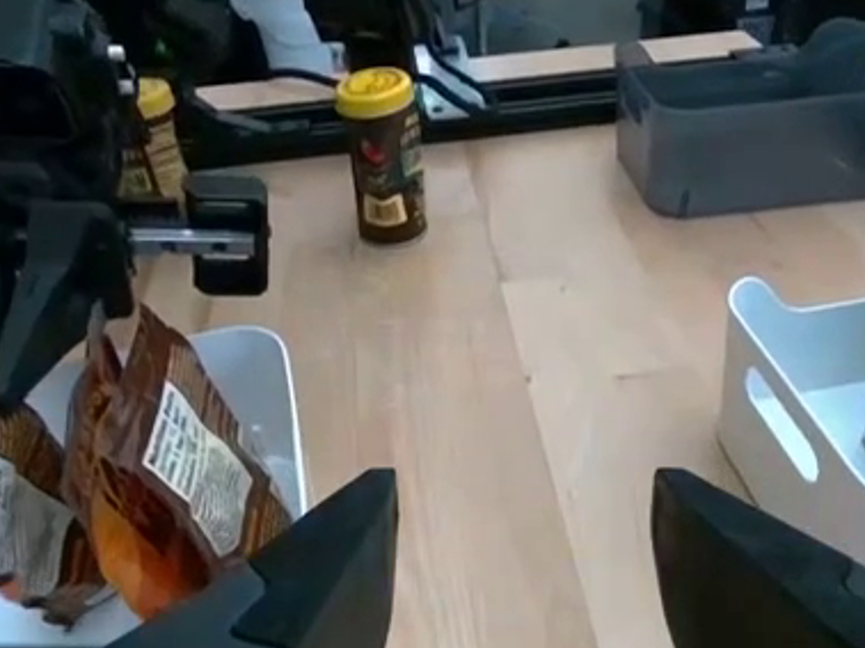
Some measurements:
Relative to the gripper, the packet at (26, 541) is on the left.
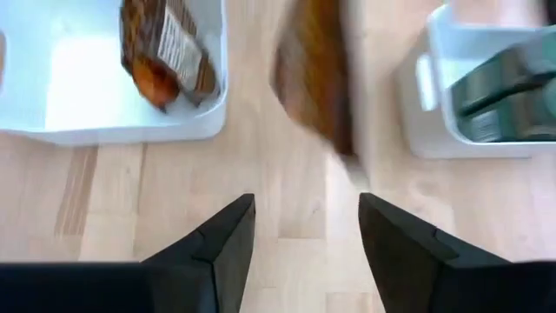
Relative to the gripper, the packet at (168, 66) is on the left.
